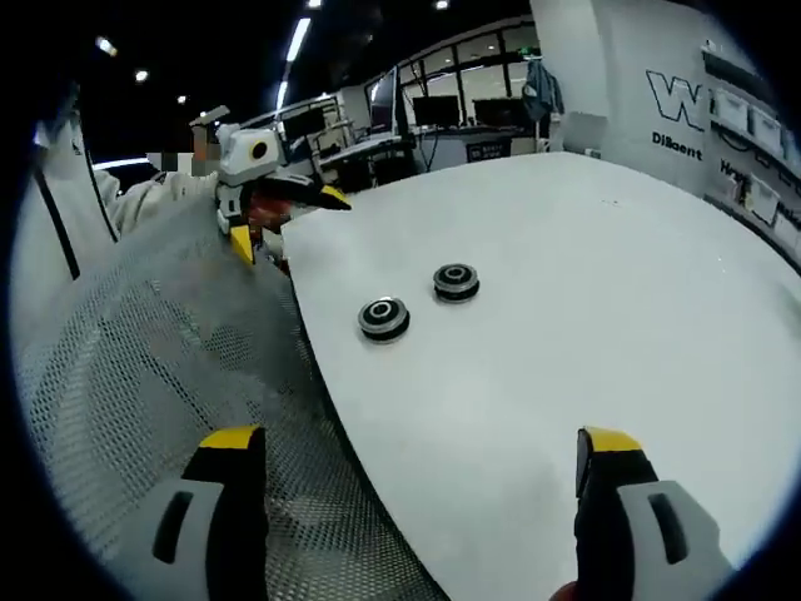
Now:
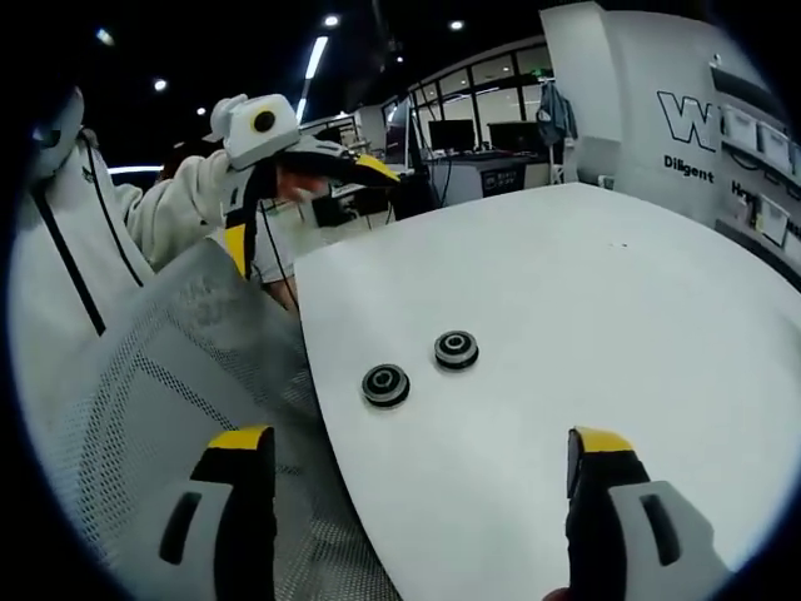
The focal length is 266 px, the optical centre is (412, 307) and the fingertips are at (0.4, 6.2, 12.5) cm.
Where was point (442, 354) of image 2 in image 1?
[442, 284]
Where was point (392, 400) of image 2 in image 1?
[391, 332]
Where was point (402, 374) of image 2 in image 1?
[400, 305]
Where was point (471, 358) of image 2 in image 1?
[471, 289]
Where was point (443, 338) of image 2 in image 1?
[443, 270]
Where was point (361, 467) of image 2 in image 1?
[358, 406]
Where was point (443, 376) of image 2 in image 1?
[443, 307]
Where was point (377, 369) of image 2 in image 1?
[374, 302]
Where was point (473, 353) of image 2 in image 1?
[474, 284]
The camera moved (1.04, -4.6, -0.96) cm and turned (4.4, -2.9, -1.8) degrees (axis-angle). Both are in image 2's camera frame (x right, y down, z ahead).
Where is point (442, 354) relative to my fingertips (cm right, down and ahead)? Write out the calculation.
Same point in image 1: (442, 284)
Lens distortion: small
Without the rotation = (442, 284) rotated by (-4.4, 2.9, 1.8) degrees = (456, 306)
Disparity in y = 306 - 354 = -48 px
Pixels from centre = 306 - 307 = -1 px
Depth = (focal length × move down - pixels from centre × move ahead) / disparity = (266 × (-4.6) - (-1) × (-0.96)) / (-48) = (-1223.6 - 0.96) / (-48) = -1224.56 / (-48) = 25.5 cm
Right of the camera = (x - centre x) × depth / focal length = (442 - 412) × 25.5 / 266 = 2.9 cm
Down from the camera = (y - centre y) × depth / focal length = (354 - 307) × 25.5 / 266 = 4.5 cm
Offset = (right, down, depth) - fingertips = (2.9, 4.5, 25.5) - (0.4, 6.2, 12.5) = (2.5, -1.7, 13.0) cm
Between the fingers? no
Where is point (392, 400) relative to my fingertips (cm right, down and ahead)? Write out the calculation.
Same point in image 1: (391, 332)
Lens distortion: too large to triangulate
Estimated depth ≈ 22.6 cm
Right of the camera ≈ -1.8 cm
Down from the camera ≈ 8.3 cm
Offset = (right, down, depth) - fingertips = (-1.8, 8.3, 22.6) - (0.4, 6.2, 12.5) = (-2.2, 2.1, 10.1) cm
Between the fingers? no
